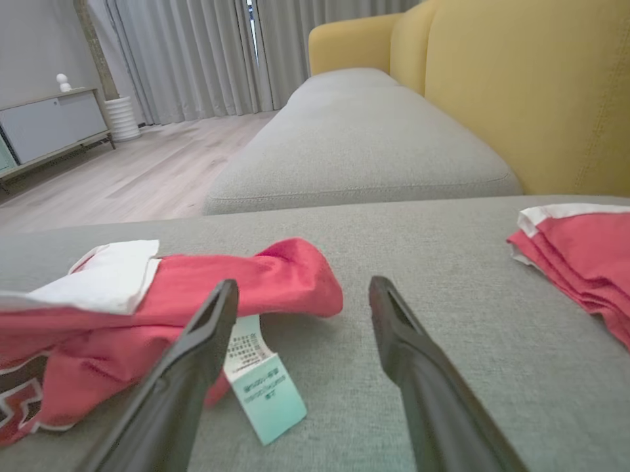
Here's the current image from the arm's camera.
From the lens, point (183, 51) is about 130.1 inches away.
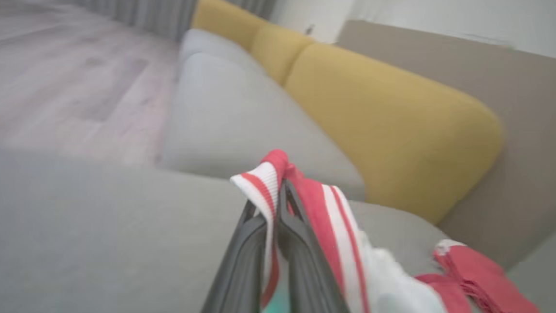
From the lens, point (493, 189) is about 28.6 inches away.
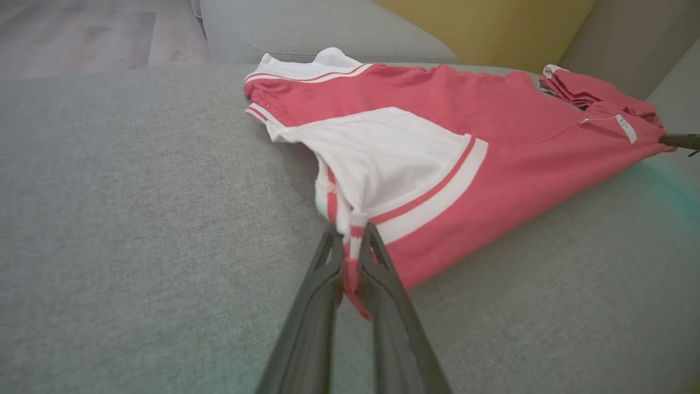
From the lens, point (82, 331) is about 4.0 inches away.
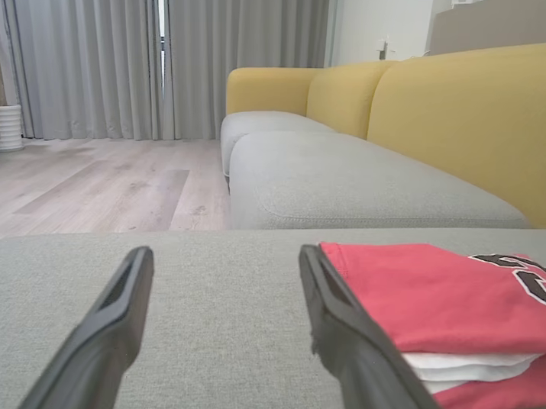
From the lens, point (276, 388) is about 9.4 inches away.
